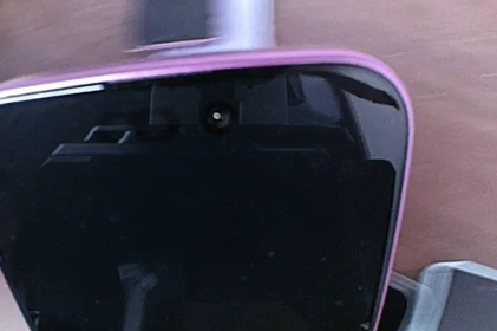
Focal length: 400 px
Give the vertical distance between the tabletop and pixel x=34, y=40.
Its height is 0.0 centimeters.
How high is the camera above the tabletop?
It's 26.3 centimeters up.
